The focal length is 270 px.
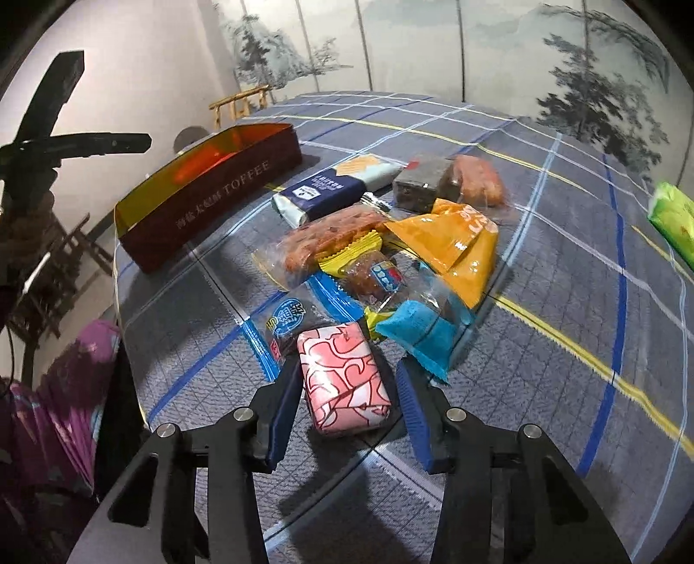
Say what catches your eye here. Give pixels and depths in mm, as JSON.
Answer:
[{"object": "toffee tin", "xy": [208, 200], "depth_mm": 235}, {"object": "checked tablecloth", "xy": [564, 269], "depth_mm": 147}, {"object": "navy-and-white cracker pack", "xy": [321, 191], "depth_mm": 215}, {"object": "pink-and-white patterned packet", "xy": [345, 382], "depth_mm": 104}, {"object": "blue-wrapped bar", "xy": [421, 330], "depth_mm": 117}, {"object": "yellow-orange pouch", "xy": [456, 247], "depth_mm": 137}]

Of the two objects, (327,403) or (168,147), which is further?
(168,147)

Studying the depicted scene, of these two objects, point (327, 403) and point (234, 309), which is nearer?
point (327, 403)

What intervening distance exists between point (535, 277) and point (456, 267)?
6.8cm

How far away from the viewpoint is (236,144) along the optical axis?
369 mm

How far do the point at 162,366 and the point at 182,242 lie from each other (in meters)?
0.140

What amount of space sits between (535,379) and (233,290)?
0.659 ft

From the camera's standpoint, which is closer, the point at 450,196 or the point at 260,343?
the point at 260,343

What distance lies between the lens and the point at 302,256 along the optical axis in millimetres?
159

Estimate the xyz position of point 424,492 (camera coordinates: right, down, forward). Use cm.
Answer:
(3.4, 8.7, 9.0)

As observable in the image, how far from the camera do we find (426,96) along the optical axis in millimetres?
499

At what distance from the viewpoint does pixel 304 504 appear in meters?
0.093

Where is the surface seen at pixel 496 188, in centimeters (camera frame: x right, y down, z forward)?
(12.8, -9.1, 19.1)

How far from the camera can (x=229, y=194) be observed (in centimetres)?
25.0

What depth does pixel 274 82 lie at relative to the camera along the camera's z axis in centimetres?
146.1

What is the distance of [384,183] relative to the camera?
0.738ft

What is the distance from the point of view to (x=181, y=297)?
0.187 m

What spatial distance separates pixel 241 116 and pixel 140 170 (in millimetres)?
2040
